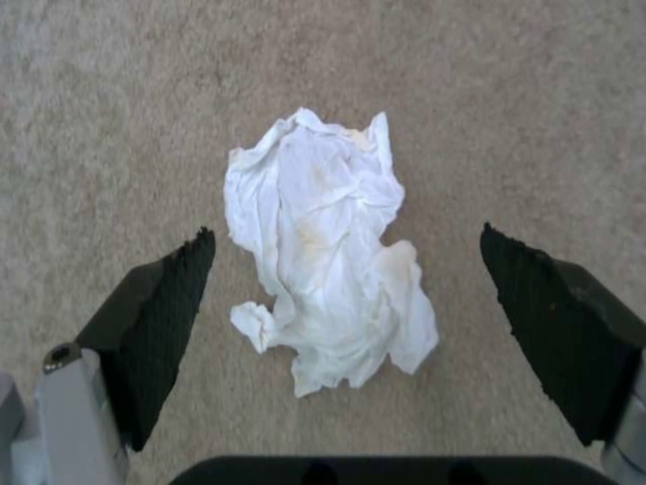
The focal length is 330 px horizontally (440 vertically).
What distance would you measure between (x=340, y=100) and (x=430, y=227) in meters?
0.066

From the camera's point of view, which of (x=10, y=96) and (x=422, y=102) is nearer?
(x=422, y=102)

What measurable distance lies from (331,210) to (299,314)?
39mm

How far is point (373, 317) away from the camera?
0.438 ft

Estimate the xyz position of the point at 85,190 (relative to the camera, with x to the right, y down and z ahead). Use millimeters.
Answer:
(-144, -24, 196)

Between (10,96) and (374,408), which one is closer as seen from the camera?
(374,408)

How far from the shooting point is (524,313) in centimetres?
10.0

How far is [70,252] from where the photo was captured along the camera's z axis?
0.650ft

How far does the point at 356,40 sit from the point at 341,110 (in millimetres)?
28

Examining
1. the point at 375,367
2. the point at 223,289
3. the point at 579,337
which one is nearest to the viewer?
the point at 579,337

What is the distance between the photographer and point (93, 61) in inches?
7.66

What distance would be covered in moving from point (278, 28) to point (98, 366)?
15.1 cm

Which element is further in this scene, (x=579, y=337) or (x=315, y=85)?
(x=315, y=85)

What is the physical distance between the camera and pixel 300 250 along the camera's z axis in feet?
0.491

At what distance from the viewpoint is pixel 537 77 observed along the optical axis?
15.2 cm

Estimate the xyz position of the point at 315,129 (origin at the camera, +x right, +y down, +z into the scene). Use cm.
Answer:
(-0.5, -4.2, 16.2)

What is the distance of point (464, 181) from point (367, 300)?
68 millimetres

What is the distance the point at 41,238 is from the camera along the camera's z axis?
0.662ft

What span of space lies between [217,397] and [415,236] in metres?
0.126

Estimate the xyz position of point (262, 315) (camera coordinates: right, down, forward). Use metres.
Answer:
(-0.032, 0.029, 0.171)

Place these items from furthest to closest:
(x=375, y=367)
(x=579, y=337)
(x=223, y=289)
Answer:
1. (x=223, y=289)
2. (x=375, y=367)
3. (x=579, y=337)

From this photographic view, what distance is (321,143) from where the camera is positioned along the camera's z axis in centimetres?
15.7

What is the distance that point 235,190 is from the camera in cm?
16.5
